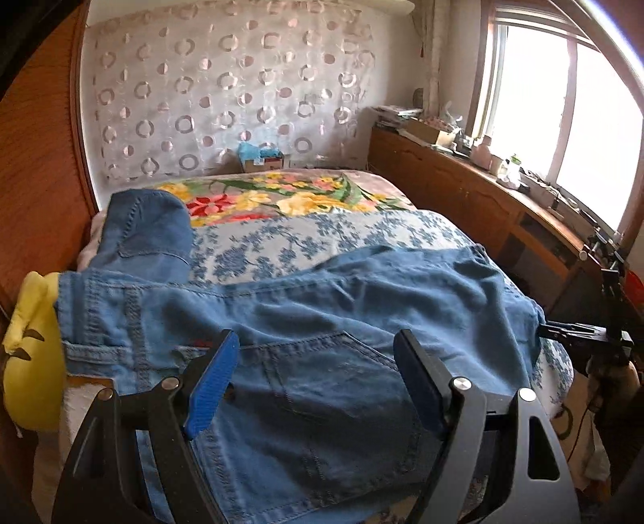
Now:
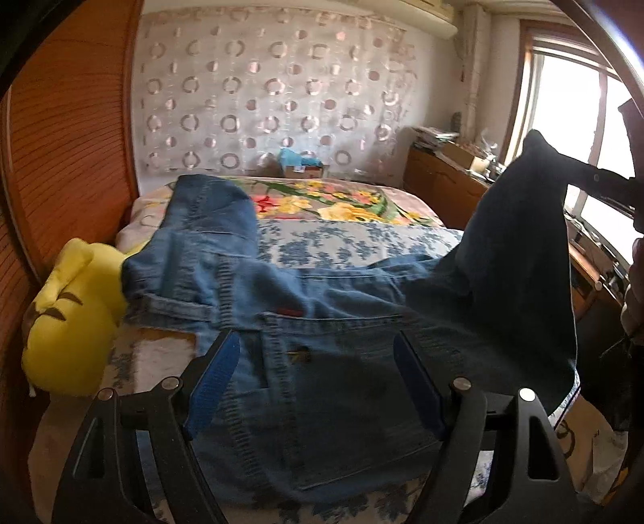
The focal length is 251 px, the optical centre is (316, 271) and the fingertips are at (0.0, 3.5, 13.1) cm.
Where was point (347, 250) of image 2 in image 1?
[290, 250]
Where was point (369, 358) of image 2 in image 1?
[304, 390]
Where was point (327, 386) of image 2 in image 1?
[257, 426]
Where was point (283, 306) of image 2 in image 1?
[199, 337]
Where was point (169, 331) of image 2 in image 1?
[88, 377]
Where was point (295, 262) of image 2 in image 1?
[231, 273]
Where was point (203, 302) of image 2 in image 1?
[113, 344]
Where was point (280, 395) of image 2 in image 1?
[205, 439]
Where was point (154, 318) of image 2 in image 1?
[74, 365]
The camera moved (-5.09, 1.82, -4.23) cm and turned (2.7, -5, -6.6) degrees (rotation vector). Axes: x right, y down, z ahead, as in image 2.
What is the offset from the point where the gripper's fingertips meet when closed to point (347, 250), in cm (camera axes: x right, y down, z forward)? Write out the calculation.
Same point in image 1: (290, 250)
Lens distortion: small
Corrected for the turn = (290, 250) rotated by (-2.7, 5, 6.6) degrees = (314, 260)
Disparity in x = 314 - 347 = -33 px
Pixels from centre = 314 - 316 = -2 px
Depth = (focal length * move right - pixels from centre * move ahead) / disparity = (251 * (-5.09) - (-2) * (-4.23)) / (-33) = (-1277.59 - 8.46) / (-33) = -1286.05 / (-33) = 39.0 cm
Right of the camera = (x - centre x) * depth / focal length = (347 - 316) * 39.0 / 251 = 4.8 cm
Down from the camera = (y - centre y) * depth / focal length = (250 - 271) * 39.0 / 251 = -3.3 cm
From the fingertips = (right, down, depth) - fingertips = (4.8, -3.3, 39.0) - (0.0, 3.5, 13.1) = (4.8, -6.8, 25.9) cm
Between the fingers? no
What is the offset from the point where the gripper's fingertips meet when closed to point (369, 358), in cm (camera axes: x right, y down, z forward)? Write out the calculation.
Same point in image 1: (304, 390)
Lens distortion: too large to triangulate
Depth ~ 20.4 cm
Right of the camera ~ 4.6 cm
Down from the camera ~ 7.5 cm
From the fingertips = (right, down, depth) - fingertips = (4.6, 7.5, 20.4) - (0.0, 3.5, 13.1) = (4.6, 4.0, 7.3) cm
Between the fingers? no
